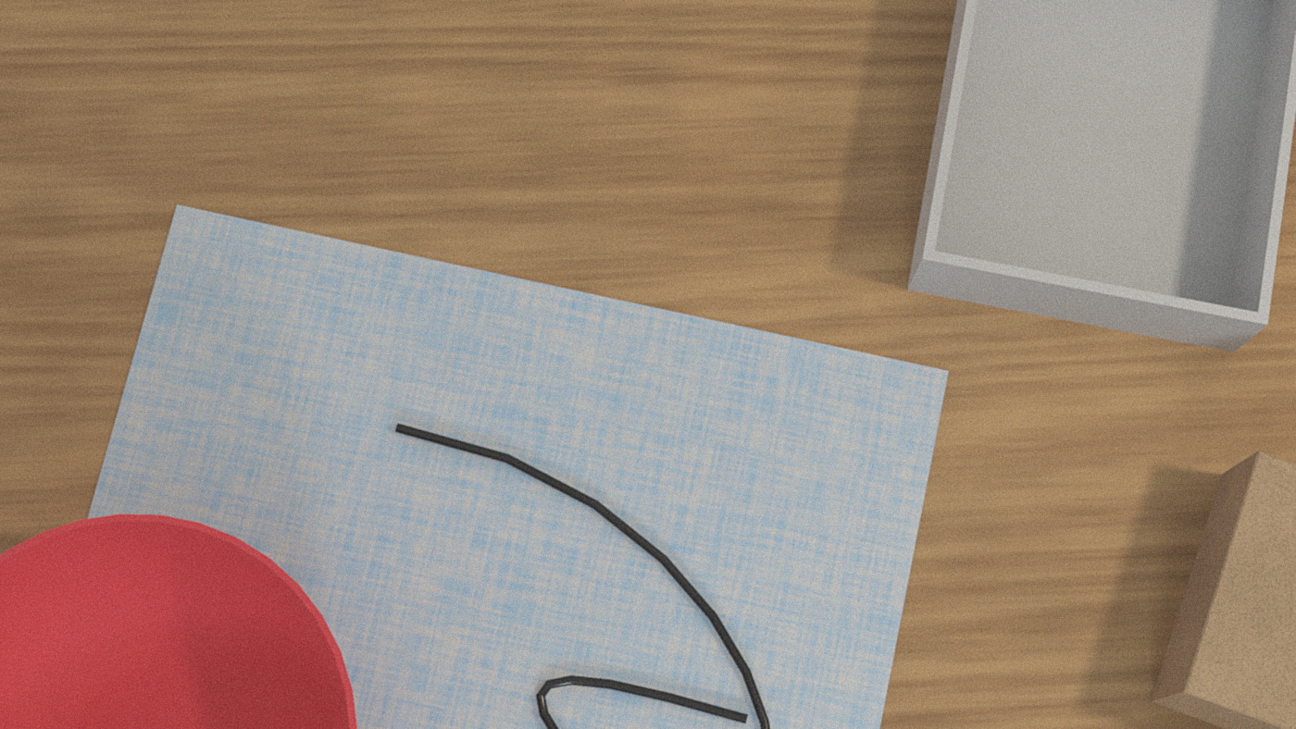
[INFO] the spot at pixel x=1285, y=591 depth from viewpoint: 86.0 cm
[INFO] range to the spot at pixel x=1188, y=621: 89.0 cm
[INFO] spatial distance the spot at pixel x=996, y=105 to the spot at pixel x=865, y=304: 11.4 cm
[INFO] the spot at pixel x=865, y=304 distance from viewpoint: 94.6 cm
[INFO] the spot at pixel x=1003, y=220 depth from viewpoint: 95.2 cm
